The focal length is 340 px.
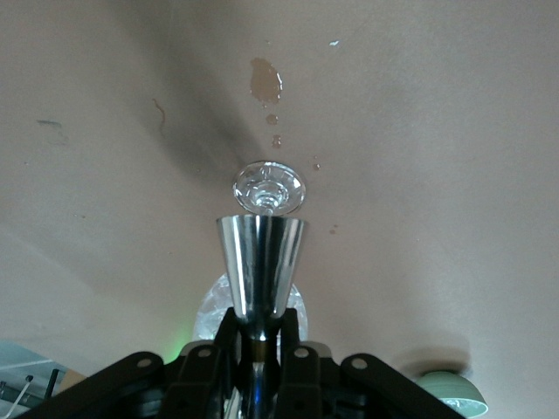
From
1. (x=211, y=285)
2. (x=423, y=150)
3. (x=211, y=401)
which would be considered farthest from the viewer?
(x=211, y=285)

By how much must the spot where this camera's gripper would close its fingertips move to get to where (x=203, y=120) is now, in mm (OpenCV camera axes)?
(-55, -138, 114)

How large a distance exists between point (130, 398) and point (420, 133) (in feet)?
0.865

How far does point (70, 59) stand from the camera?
0.815 feet

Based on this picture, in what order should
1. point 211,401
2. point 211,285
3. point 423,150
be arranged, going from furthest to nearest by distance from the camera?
point 211,285 > point 423,150 > point 211,401

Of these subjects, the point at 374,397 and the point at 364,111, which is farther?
the point at 364,111

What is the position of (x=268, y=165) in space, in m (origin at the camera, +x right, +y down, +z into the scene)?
(-0.012, -0.043, 0.305)

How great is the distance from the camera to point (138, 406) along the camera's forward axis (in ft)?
0.356

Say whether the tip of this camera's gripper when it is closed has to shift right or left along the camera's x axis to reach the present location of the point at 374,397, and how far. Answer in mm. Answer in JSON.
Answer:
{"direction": "right", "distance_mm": 37}

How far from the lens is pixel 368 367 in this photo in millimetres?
108

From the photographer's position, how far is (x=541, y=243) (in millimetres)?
358

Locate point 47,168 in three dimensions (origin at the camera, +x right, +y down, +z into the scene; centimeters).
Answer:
(-22.8, -4.4, 32.5)

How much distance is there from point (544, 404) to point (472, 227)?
2.133ft

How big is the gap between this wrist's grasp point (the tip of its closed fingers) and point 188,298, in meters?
0.356

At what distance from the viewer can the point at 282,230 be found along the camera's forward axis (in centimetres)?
13.1

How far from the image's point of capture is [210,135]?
0.289m

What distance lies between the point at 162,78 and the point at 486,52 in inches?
9.08

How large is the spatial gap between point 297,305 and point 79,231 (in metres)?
0.287

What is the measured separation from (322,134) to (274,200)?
0.271 feet

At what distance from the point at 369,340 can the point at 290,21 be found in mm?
492

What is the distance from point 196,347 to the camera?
0.122m

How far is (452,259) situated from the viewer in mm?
387

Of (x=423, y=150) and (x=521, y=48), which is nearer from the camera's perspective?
(x=521, y=48)

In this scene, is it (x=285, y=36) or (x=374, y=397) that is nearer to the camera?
(x=374, y=397)

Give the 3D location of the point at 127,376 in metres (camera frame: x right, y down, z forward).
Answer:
(-0.048, 0.050, 0.104)

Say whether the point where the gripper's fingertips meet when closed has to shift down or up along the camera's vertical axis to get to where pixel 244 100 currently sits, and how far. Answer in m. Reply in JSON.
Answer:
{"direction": "up", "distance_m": 0.150}

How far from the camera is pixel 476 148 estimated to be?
0.281m
